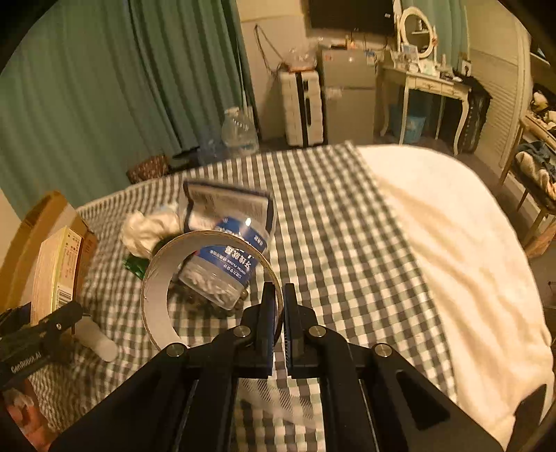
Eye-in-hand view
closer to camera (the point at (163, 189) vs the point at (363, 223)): the point at (363, 223)
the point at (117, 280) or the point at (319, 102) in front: the point at (117, 280)
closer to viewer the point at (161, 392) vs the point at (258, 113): the point at (161, 392)
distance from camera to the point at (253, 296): 216 millimeters
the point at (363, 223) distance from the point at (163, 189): 350 millimeters
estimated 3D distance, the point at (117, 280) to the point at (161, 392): 296 millimeters
